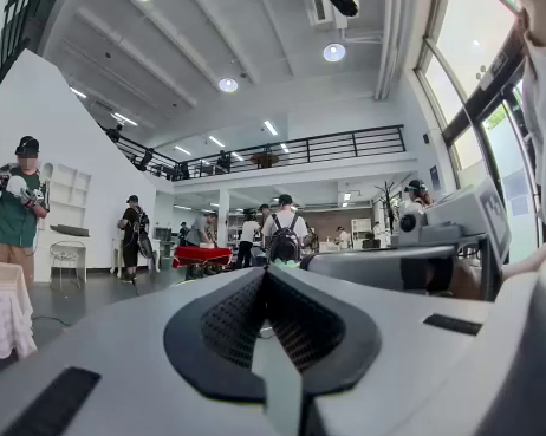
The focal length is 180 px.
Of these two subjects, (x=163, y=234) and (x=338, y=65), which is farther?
(x=163, y=234)

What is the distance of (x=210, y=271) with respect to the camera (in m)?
3.45

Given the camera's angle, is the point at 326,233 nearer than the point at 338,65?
No

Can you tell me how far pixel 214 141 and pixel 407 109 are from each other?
6703 mm

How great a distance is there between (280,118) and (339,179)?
2.96 meters

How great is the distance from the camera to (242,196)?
20.813ft

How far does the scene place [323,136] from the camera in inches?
185.15

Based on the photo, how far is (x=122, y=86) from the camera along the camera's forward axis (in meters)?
4.12

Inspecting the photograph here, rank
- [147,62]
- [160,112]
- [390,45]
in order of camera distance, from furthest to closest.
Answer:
[160,112], [147,62], [390,45]

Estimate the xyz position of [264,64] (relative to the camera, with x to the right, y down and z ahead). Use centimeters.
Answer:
(-23.9, -479.1, 430.2)

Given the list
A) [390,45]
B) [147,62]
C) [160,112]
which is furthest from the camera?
[160,112]

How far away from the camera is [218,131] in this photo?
19.987 ft

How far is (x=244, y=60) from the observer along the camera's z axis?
4044mm

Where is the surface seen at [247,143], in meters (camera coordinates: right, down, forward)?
(-1.051, -3.066, 6.851)

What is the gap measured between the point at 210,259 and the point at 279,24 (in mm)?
5626

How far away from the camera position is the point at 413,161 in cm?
375.2

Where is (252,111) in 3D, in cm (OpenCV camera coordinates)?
(-69.5, -360.9, 532.7)

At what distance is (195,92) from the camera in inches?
209.13

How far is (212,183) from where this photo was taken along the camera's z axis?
5683mm

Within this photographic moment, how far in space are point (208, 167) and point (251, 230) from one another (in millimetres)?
3417

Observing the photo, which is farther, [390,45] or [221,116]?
[221,116]

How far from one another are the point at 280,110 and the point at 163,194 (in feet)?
17.26

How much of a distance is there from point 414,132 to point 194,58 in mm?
6646
